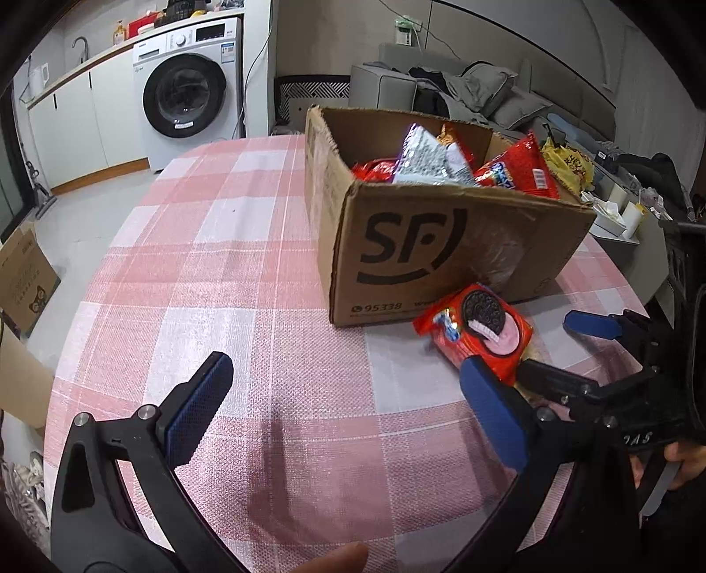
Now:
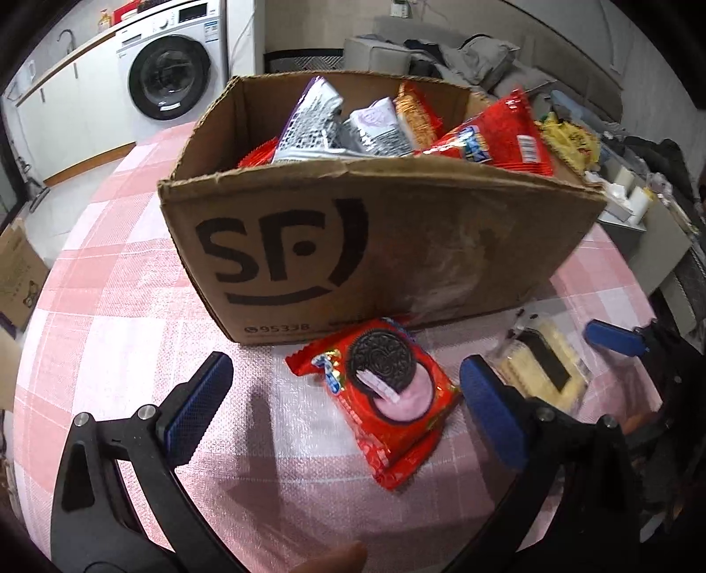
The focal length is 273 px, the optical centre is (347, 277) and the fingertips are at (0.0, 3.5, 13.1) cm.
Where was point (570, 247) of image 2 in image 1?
[571, 251]
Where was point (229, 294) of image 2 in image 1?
[361, 273]
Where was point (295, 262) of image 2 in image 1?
[418, 249]
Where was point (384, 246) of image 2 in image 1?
[469, 241]
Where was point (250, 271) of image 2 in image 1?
[388, 253]
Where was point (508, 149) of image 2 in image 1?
[527, 179]
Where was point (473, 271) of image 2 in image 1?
[511, 263]
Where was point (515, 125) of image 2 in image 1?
[531, 162]
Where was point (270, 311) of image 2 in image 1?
[380, 291]
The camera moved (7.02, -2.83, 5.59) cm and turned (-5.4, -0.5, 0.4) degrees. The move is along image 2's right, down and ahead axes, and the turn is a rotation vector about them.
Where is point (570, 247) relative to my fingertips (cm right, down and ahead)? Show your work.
Same point in image 1: (571, 251)
Lens distortion: too large to triangulate
Depth by eye ≈ 14.8 cm
Right of the camera ≈ 16.2 cm
Down from the camera ≈ -2.2 cm
From the fingertips = (right, down, depth) - fingertips = (16.2, -2.2, 14.8) - (0.0, 3.5, 13.1) = (16.2, -5.7, 1.7) cm
Between the fingers? no
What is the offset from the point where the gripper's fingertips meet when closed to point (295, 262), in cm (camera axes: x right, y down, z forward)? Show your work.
Same point in image 1: (418, 249)
Lens distortion: small
Without the rotation = (418, 249) rotated by (5.4, 0.5, -0.4) degrees = (421, 222)
Shift in x = 421 - 295 = 126 px
Pixels from centre = 421 - 347 = 74 px
Depth = (focal length · move right - pixels from centre · move ahead) / shift = (273 · 7.02 - 74 · 5.59) / 126 = (1916.46 - 413.66) / 126 = 1502.8 / 126 = 11.9 cm
Right of the camera = (x - centre x) · depth / focal length = (295 - 347) · 11.9 / 273 = -2.3 cm
Down from the camera = (y - centre y) · depth / focal length = (262 - 277) · 11.9 / 273 = -0.7 cm
From the fingertips = (right, down, depth) - fingertips = (-2.3, -0.7, 11.9) - (0.0, 3.5, 13.1) = (-2.3, -4.2, -1.2) cm
Between the fingers? no
